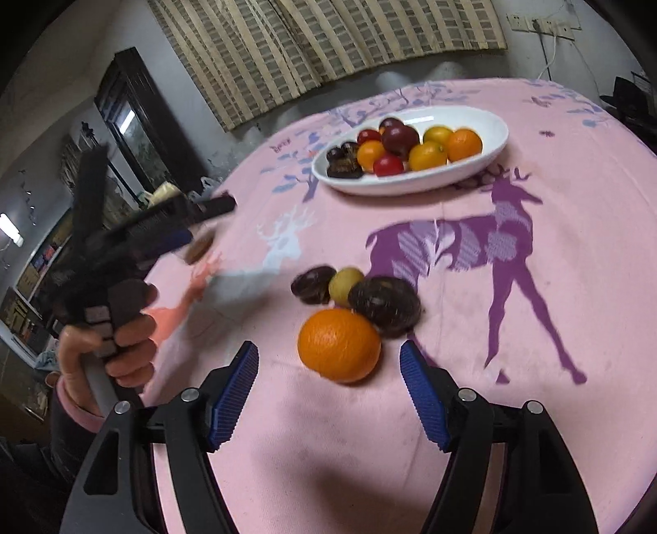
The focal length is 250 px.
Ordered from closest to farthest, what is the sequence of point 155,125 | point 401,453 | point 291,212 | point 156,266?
point 401,453, point 291,212, point 156,266, point 155,125

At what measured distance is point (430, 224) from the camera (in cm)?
19.0

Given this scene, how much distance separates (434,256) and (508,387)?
0.105 meters

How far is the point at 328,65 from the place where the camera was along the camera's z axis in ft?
2.332

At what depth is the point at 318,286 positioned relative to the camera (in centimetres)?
18.0

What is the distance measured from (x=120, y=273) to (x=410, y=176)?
9.26 inches

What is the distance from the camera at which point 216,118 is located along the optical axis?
1.085 m

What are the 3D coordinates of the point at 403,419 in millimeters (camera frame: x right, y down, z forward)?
(39, 73, 115)

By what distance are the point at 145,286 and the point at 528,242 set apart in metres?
0.291

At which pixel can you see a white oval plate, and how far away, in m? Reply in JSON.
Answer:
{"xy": [485, 136], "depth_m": 0.235}

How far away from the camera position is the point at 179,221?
13.3cm

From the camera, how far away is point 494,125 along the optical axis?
0.714 feet

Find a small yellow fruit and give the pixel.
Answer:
[346,280]

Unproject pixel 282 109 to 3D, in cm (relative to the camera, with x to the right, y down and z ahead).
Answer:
(-24.2, -86.5, 105.6)

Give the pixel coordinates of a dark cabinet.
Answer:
(136, 119)

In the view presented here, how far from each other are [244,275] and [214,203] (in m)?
0.108

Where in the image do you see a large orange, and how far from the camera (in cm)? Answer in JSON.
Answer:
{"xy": [339, 344], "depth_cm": 11.8}

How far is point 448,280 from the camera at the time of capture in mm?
157

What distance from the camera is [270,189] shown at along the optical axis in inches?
15.86

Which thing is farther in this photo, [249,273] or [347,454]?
[249,273]

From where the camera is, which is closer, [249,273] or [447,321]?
[447,321]
